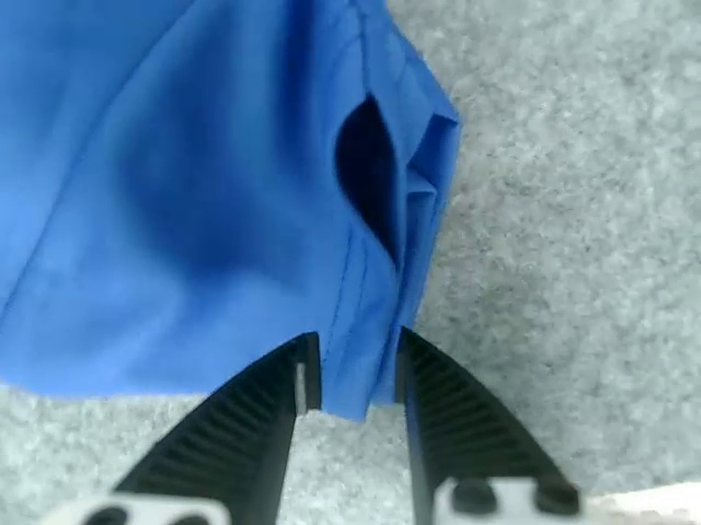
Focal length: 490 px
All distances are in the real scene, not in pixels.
the spot at 117,286 to the spot at 630,247 straight line: 13.9cm
viewer distance to the spot at 429,303: 14.3cm
depth reading for the spot at 630,247: 13.8cm
the spot at 376,348 distance from viewpoint: 12.9cm
the spot at 571,357 to the spot at 287,190 straight line: 9.8cm
the spot at 287,190 depth: 12.6cm
the spot at 117,286 camera distance: 12.8cm
